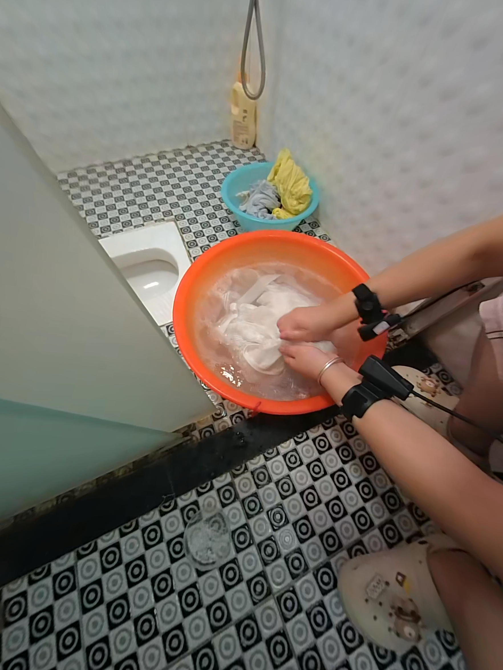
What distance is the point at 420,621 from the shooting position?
344mm

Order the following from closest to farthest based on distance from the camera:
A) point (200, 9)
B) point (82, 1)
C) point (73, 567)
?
point (73, 567) < point (82, 1) < point (200, 9)

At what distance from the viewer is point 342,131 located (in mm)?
596

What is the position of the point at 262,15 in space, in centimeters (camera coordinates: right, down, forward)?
(3.1, -87.0, 61.3)

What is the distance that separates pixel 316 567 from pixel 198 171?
4.199 ft

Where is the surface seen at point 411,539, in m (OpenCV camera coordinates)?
(0.312, 0.398, 0.438)

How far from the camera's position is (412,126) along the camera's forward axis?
450 mm

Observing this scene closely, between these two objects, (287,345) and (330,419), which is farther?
(330,419)

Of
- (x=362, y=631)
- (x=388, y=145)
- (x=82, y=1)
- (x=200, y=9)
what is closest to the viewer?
(x=362, y=631)

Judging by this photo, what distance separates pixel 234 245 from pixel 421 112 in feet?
1.485

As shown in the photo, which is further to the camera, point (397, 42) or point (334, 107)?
point (334, 107)

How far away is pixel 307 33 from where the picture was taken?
0.562m

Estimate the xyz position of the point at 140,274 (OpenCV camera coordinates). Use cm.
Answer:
(-42.3, -23.1, 85.5)

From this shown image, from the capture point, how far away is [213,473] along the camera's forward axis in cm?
46.2

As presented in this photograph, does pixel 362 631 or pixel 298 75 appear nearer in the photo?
pixel 362 631

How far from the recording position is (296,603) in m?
0.400

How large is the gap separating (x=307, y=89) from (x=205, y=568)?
3.814 ft

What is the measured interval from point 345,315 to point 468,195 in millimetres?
324

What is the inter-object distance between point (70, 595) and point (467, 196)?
1014 mm

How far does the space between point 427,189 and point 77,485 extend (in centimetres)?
96.0

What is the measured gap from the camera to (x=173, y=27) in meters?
0.659

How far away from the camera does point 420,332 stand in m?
0.594

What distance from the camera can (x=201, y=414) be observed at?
20.39 inches
